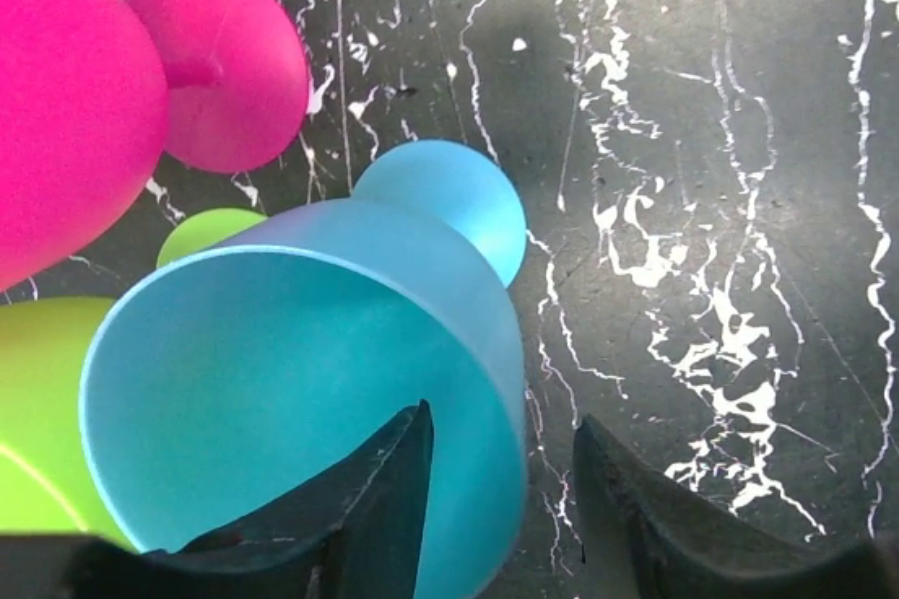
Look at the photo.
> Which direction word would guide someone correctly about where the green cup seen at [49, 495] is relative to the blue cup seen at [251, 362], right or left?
Left.
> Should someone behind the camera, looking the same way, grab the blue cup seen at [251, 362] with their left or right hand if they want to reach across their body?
Right.
